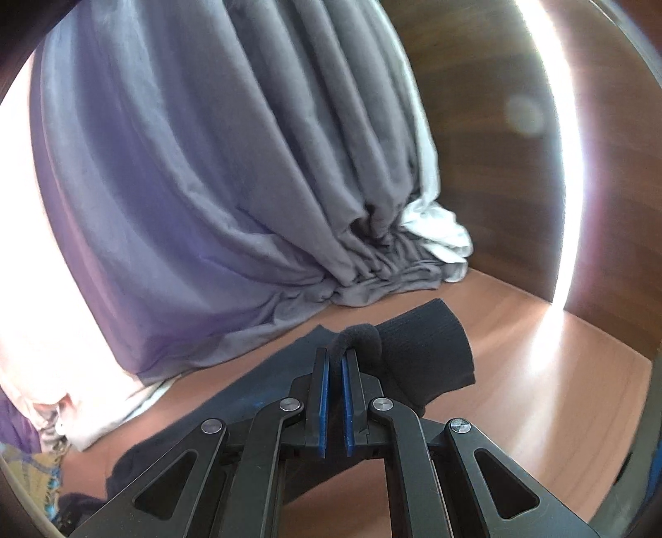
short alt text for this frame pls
Robot gripper pinching dark fabric on a wooden surface
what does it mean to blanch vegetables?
Boil briefly, then chill in ice water
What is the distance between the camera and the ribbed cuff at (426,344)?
13.5 cm
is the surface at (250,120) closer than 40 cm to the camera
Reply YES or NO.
YES
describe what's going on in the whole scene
A black two-jaw gripper is pinching a dark piece of fabric that lies on a light wood surface. Behind it a large grey-purple cloth hangs down in folds, with paler fabric at the left. On the right there's a dark wood-grain panel with a bright vertical strip of light.
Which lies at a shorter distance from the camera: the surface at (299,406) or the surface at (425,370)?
the surface at (299,406)
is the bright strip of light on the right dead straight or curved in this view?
Slightly curved
